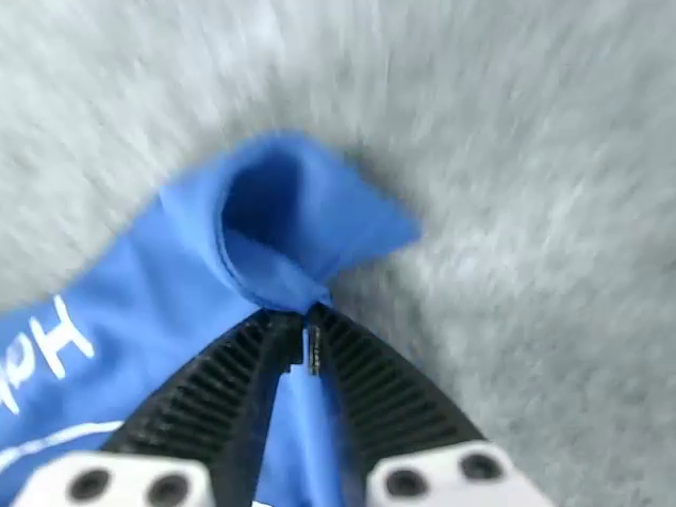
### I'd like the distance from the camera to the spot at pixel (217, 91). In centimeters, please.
13.8

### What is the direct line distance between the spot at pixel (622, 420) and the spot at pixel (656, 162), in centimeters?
9.3

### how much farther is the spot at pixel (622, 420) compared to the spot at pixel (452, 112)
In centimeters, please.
3.7

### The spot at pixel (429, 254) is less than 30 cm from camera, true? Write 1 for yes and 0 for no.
1

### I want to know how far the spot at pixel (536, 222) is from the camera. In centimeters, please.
15.0

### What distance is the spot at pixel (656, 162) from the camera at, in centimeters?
14.1

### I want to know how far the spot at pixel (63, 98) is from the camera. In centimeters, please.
14.1

